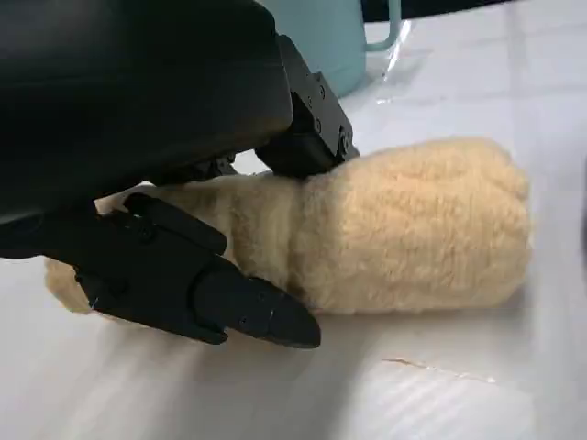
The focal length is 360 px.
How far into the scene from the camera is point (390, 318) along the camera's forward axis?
0.14 metres

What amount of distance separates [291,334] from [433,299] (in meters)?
0.05

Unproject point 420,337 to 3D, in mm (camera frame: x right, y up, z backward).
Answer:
(45, -43, -132)

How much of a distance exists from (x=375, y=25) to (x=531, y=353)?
39.7 centimetres

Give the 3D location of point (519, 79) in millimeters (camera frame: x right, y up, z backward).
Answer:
(144, 93, -233)

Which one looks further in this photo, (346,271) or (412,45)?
(412,45)

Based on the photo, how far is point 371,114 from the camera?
0.26 meters

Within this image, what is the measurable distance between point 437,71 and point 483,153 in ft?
0.61

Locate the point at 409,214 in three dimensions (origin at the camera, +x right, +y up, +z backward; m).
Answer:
(0.036, 0.002, -0.116)

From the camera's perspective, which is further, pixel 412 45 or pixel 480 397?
pixel 412 45

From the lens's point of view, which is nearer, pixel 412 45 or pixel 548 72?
pixel 548 72

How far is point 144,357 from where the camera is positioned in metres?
0.17

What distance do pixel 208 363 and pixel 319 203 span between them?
8.8 cm

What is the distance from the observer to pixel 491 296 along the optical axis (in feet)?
0.40

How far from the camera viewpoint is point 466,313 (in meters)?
0.13

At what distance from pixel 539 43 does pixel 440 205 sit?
0.757 feet

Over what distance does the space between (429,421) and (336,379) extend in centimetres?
3.4

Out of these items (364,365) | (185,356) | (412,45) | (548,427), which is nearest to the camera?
(548,427)

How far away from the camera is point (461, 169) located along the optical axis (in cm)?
11.8

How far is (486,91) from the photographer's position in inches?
9.26

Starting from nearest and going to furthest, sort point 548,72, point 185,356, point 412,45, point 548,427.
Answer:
point 548,427 → point 185,356 → point 548,72 → point 412,45

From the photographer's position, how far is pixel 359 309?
133 millimetres

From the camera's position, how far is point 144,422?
143 mm
